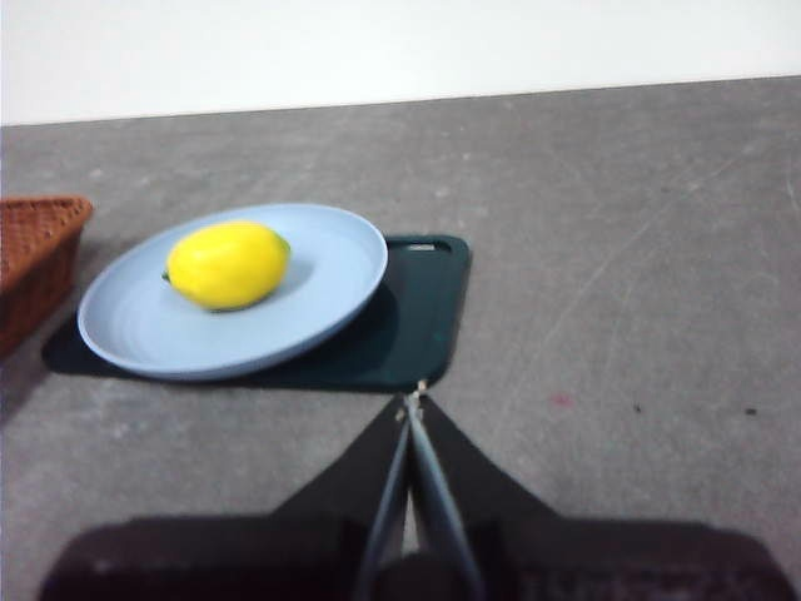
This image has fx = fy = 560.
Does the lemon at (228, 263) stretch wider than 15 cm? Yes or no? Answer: No
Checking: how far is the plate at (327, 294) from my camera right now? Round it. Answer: Approx. 38 cm
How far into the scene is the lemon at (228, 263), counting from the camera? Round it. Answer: Approx. 35 cm
